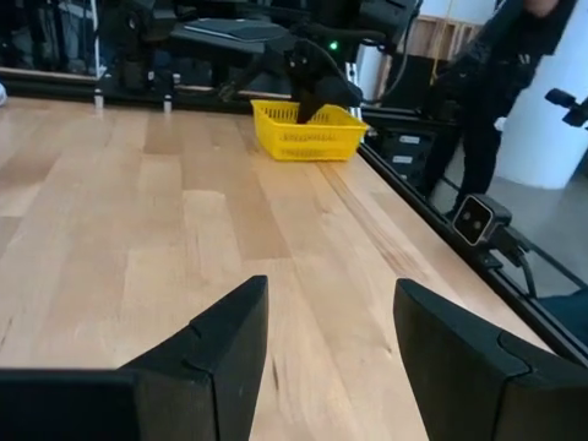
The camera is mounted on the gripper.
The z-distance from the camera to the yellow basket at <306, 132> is 54.4 centimeters.
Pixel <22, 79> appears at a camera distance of 62.9 centimeters.
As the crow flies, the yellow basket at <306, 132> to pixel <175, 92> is 28.8 centimeters.
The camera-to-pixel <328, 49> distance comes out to 54.1 centimeters.
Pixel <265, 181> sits 48.8 centimeters from the camera.
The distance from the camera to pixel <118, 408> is 3.6 centimeters.
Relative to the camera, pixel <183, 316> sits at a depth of 27.6 centimeters.
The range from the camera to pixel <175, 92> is 69.2 centimeters.
